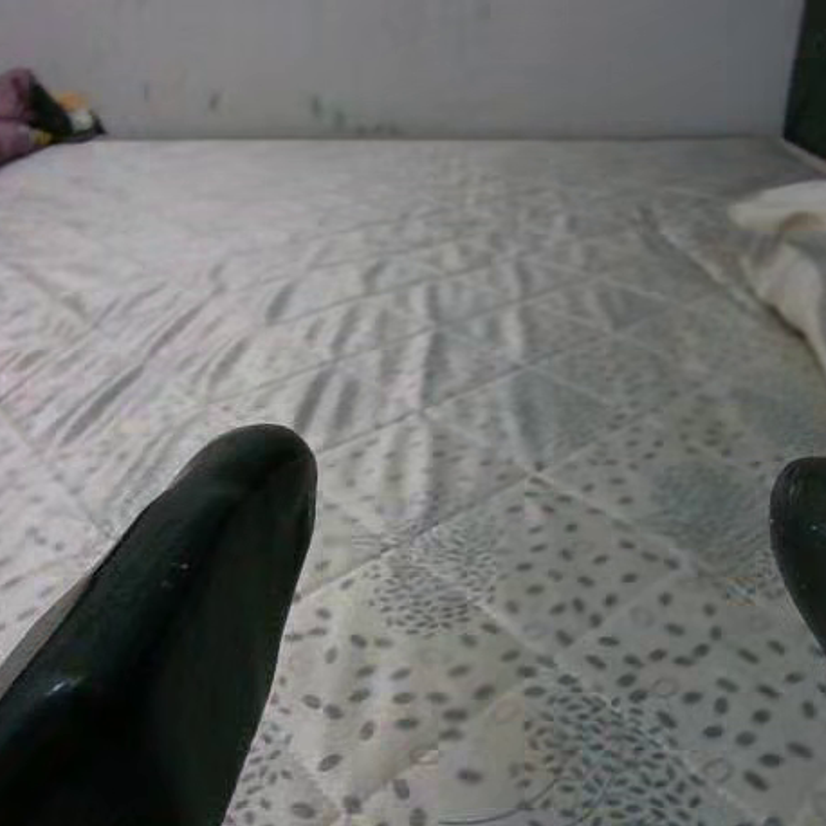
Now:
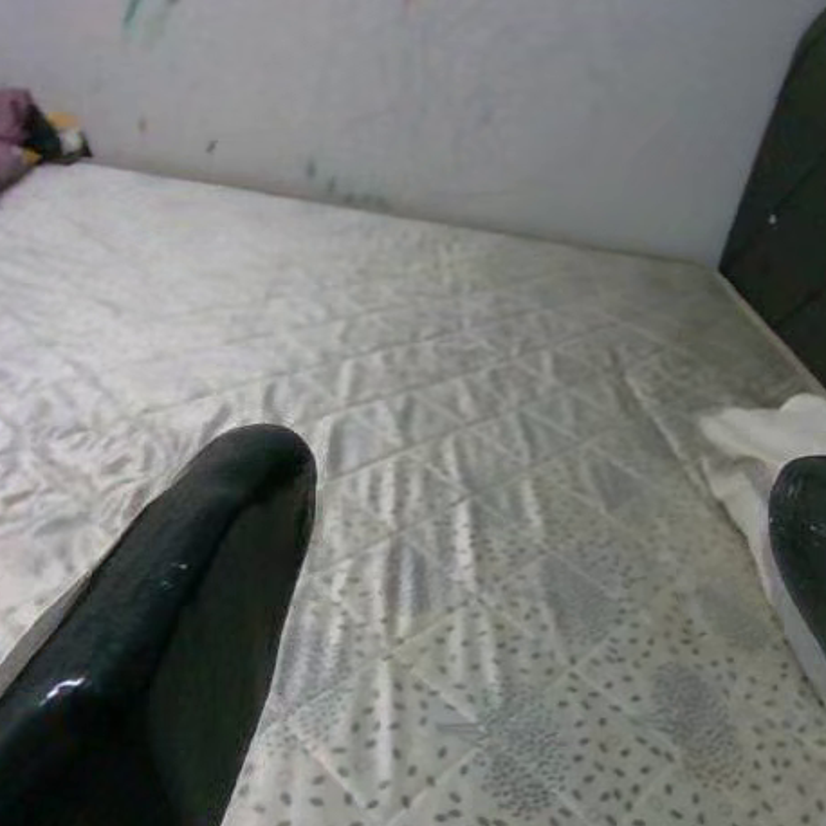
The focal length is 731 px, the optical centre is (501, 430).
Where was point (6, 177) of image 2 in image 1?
[10, 151]
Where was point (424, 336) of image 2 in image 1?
[417, 216]
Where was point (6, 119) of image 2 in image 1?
[10, 100]
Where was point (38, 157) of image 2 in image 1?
[49, 137]
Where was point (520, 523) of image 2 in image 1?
[493, 345]
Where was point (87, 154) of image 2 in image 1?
[100, 132]
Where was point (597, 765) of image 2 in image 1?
[553, 574]
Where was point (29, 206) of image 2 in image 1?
[28, 171]
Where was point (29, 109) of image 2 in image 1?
[33, 87]
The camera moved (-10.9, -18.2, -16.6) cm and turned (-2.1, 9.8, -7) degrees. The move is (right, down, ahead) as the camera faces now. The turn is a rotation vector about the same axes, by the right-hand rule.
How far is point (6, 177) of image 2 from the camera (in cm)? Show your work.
In image 1: (10, 151)
Lens distortion: small
Corrected for the turn = (10, 151) rotated by (2.1, -9.8, 7) degrees = (-160, 1)
Shift in y = 1 − 177 = -176 px
Pixels from centre = 1 − 430 = -429 px
Depth = (focal length × move down − pixels from centre × move ahead) / shift = (731 × (-18.2) − (-429) × (-16.6)) / (-176) = (-13304.2 − 7121.4) / (-176) = -20425.6 / (-176) = 116.1 cm
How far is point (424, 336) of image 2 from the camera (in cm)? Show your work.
In image 1: (417, 216)
Lens distortion: small
Corrected for the turn = (417, 216) rotated by (2.1, -9.8, 7) degrees = (315, 162)
Shift in y = 162 − 336 = -174 px
Pixels from centre = 162 − 430 = -268 px
Depth = (focal length × move down − pixels from centre × move ahead) / shift = (731 × (-18.2) − (-268) × (-16.6)) / (-174) = (-13304.2 − 4448.8) / (-174) = -17753 / (-174) = 102.0 cm
